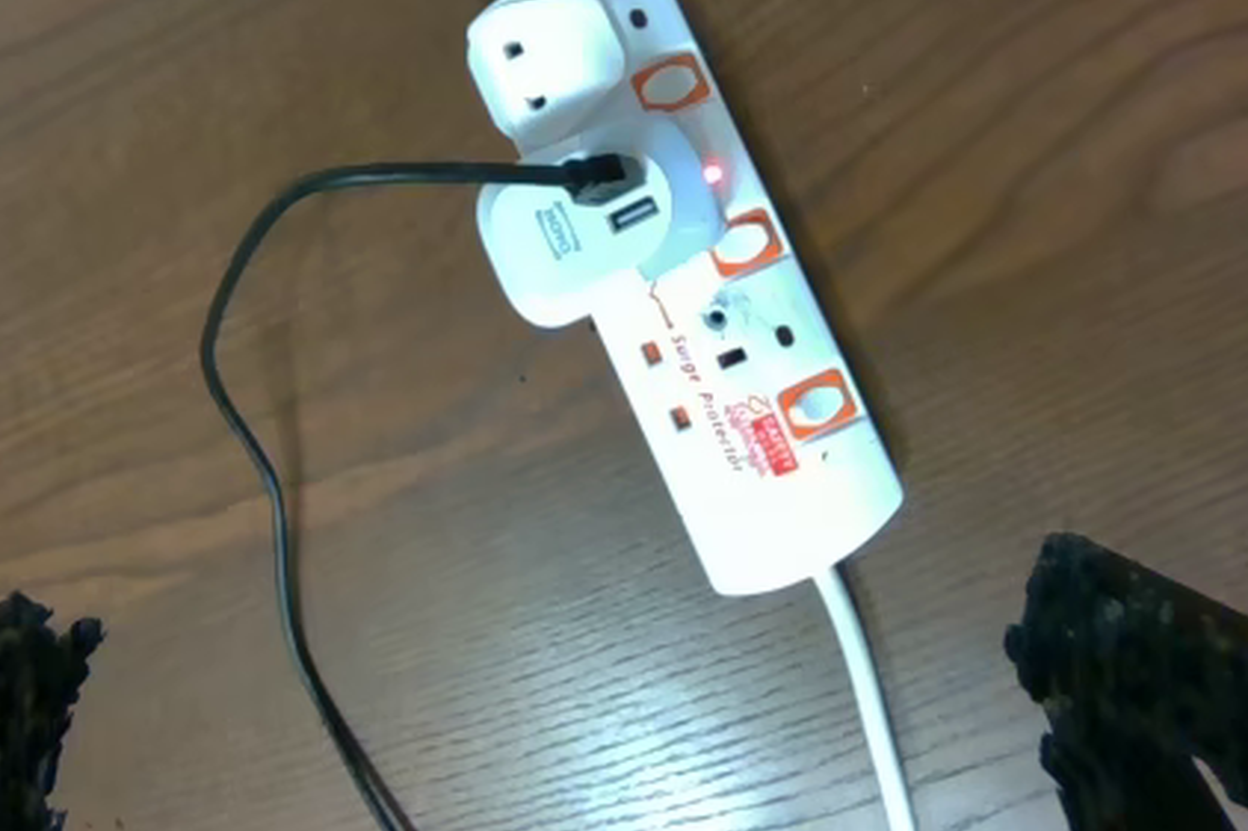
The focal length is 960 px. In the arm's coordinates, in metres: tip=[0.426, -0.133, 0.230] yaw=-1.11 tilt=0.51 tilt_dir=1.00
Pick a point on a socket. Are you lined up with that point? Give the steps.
Socket: at (749, 406)
Going straight down, the gripper lands at: (693, 414)
Offset right in the picture ≈ 0.017 m
Offset up in the picture ≈ 0.003 m
Picture right, in the arm's axes = (cos(yaw), sin(yaw)) = (cos(-1.11), sin(-1.11)) = (0.445, -0.896)
Picture up, in the arm's axes = (-sin(yaw), cos(yaw)) = (0.896, 0.445)
Move = offset right * picture right + offset up * picture up = 0.017 * (0.445, -0.896) + 0.003 * (0.896, 0.445) = (0.010, -0.014) m
Target = tip + move = (0.426, -0.133) + (0.010, -0.014) = (0.436, -0.147) m
Length of the move = sqrt(0.010^2 + (-0.014)^2) = 0.017 m
Lined up (within 0.02 m)? 0.017 < 0.02, so yes
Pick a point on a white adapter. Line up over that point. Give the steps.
White adapter: at (572, 249)
Going straight down, the gripper lands at: (693, 414)
Offset right in the picture ≈ -0.031 m
Offset up in the picture ≈ 0.050 m
Picture right, in the arm's axes = (cos(yaw), sin(yaw)) = (cos(-1.11), sin(-1.11)) = (0.445, -0.896)
Picture up, in the arm's axes = (-sin(yaw), cos(yaw)) = (0.896, 0.445)
Move = offset right * picture right + offset up * picture up = -0.031 * (0.445, -0.896) + 0.050 * (0.896, 0.445) = (0.031, 0.050) m
Target = tip + move = (0.426, -0.133) + (0.031, 0.050) = (0.457, -0.083) m
Length of the move = sqrt(0.031^2 + 0.050^2) = 0.059 m
Already lined up (within 0.02 m)? 0.059 >= 0.02, so no
